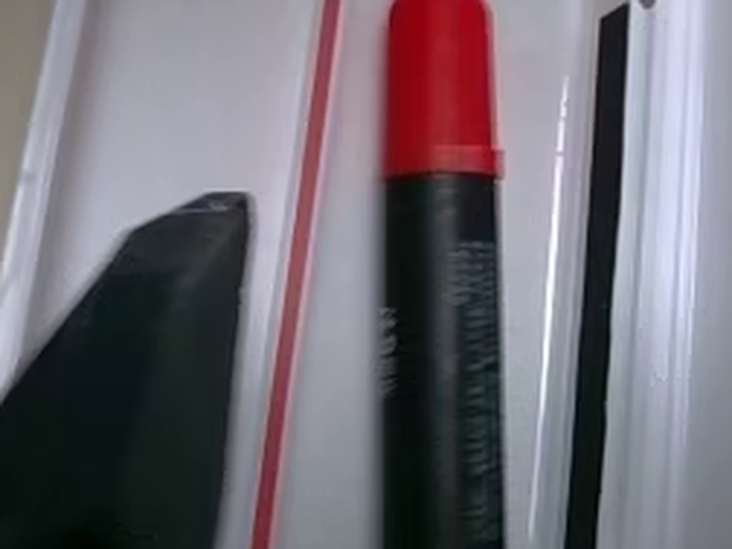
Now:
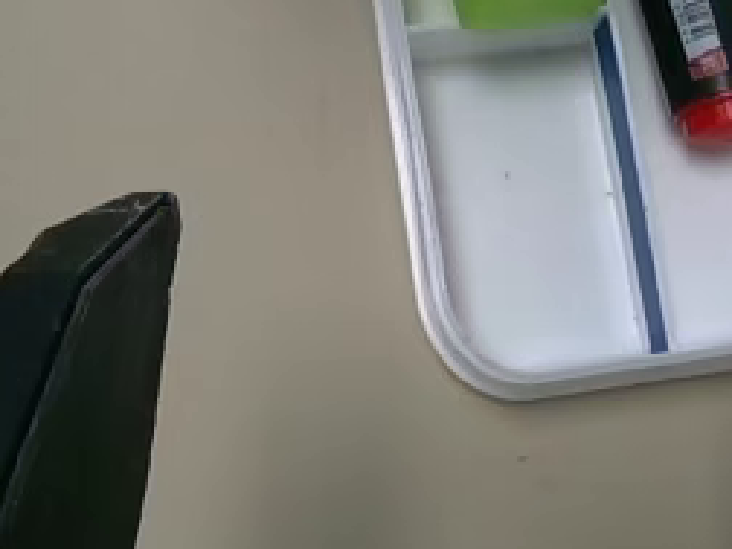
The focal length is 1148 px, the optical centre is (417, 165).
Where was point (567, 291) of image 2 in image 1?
out of view
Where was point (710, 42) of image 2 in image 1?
out of view
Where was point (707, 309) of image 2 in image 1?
out of view
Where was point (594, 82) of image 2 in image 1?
out of view
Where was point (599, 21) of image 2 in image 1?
out of view
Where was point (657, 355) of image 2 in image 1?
out of view
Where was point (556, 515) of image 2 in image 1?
out of view
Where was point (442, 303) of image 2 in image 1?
out of view
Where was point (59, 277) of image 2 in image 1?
on the gripper
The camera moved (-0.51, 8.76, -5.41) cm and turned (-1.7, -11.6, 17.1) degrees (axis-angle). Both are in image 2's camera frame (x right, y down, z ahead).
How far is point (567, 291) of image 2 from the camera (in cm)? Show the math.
Same point in image 1: out of view, so can't triangulate
Depth ≈ 19.4 cm
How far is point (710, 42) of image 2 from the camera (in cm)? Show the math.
Same point in image 1: out of view, so can't triangulate
Depth ≈ 19.6 cm
